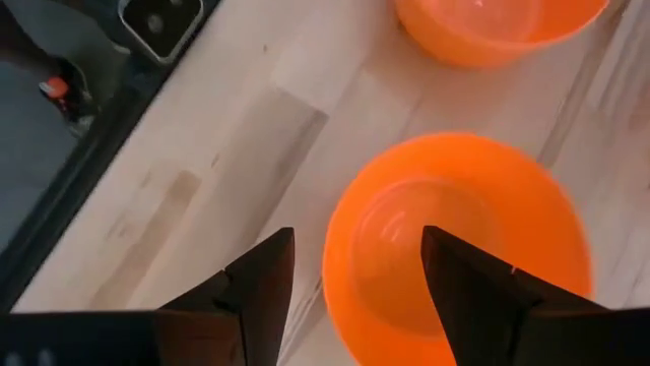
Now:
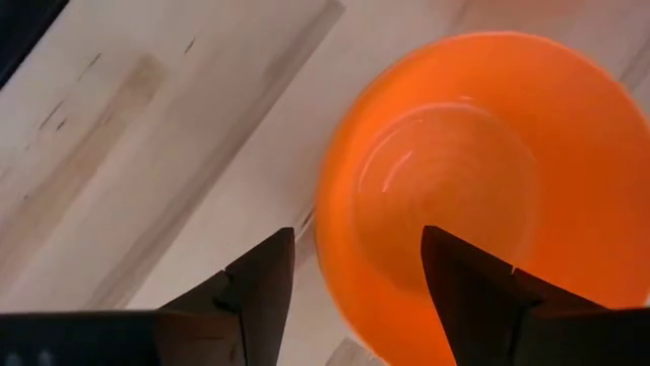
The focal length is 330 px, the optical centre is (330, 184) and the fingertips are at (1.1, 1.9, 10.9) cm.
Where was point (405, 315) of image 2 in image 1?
[407, 353]
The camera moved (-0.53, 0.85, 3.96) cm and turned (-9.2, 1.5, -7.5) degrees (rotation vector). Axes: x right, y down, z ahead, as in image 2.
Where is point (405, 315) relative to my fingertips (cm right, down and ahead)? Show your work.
Match in image 1: (407, 353)
Lens distortion: small
Without the rotation = (407, 353) rotated by (9.2, -1.5, 7.5) degrees = (375, 297)
Shift in x = 375 - 405 = -30 px
Pixels from centre = 375 - 330 = 45 px
Depth = (focal length × move right - pixels from centre × move ahead) / shift = (330 × (-0.53) - 45 × 3.96) / (-30) = (-174.9 - 178.2) / (-30) = -353.1 / (-30) = 11.8 cm
Right of the camera = (x - centre x) × depth / focal length = (405 - 330) × 11.8 / 330 = 2.7 cm
Down from the camera = (y - centre y) × depth / focal length = (315 - 184) × 11.8 / 330 = 4.7 cm
Offset = (right, down, depth) - fingertips = (2.7, 4.7, 11.8) - (1.1, 1.9, 10.9) = (1.6, 2.8, 0.9) cm
If I closed now, would that point be between the fingertips? no
